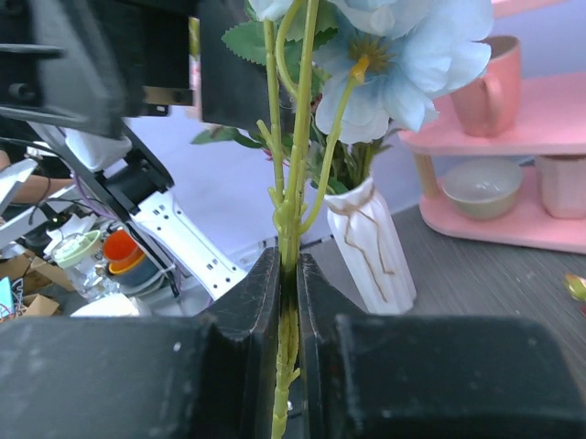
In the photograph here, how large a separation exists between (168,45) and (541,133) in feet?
1.43

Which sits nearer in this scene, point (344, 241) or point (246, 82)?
point (246, 82)

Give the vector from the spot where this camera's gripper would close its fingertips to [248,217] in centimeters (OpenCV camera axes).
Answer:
(-9.9, -2.2, 65.3)

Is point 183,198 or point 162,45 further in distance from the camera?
point 183,198

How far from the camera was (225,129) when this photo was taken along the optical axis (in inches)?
14.28

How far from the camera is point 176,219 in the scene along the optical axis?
49.4cm

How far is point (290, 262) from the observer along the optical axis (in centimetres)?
12.5

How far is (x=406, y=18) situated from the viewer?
0.384ft

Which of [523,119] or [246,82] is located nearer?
[246,82]

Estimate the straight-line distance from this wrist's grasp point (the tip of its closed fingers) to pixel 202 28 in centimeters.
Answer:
11.4

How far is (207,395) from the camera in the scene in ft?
0.14

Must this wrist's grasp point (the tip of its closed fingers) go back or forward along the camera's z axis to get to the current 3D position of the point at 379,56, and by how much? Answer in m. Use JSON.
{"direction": "back", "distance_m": 0.021}

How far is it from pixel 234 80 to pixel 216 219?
0.66 meters

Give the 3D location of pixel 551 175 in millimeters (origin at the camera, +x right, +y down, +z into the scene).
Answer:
(343, -59, 473)

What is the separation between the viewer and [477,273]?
1.777ft

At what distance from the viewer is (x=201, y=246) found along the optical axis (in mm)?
492

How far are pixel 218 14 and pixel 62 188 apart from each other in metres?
0.66

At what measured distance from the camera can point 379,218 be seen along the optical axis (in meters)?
0.44

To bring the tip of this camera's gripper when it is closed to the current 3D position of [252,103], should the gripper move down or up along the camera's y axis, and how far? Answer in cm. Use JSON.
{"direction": "up", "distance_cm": 6.7}

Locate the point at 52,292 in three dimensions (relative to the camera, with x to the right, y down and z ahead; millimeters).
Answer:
(-1859, 563, 2728)

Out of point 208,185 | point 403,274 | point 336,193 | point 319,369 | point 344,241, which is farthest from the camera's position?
point 208,185

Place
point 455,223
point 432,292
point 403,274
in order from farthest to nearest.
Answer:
1. point 455,223
2. point 432,292
3. point 403,274

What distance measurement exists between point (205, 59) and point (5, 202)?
49.3 cm

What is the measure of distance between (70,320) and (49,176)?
0.73m

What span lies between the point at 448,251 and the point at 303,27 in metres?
0.56

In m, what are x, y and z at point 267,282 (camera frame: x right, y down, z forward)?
(-0.008, 0.019, 0.107)

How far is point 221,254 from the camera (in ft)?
1.63
